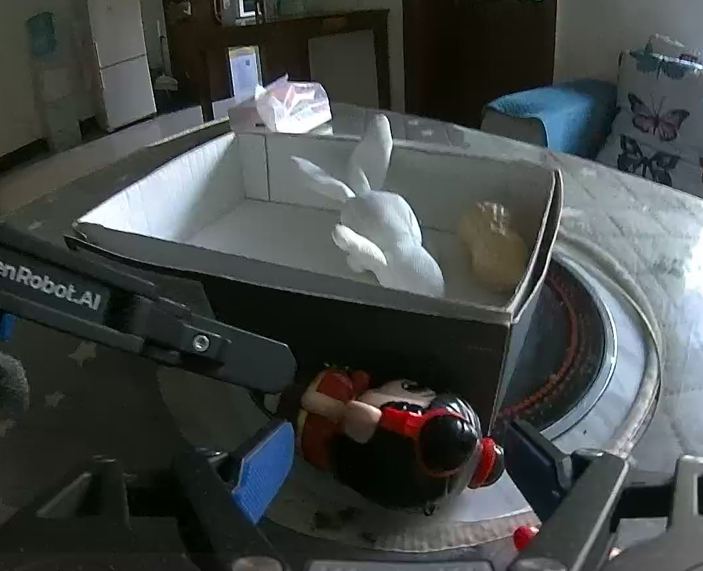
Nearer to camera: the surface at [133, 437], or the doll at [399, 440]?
the doll at [399, 440]
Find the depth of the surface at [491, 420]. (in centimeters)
20.8 centimeters
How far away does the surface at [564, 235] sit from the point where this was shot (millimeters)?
362 millimeters
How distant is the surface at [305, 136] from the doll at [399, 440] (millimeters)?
292 millimeters
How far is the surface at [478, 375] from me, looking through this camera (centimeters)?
19.6 centimeters
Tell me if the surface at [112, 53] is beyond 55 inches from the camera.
yes
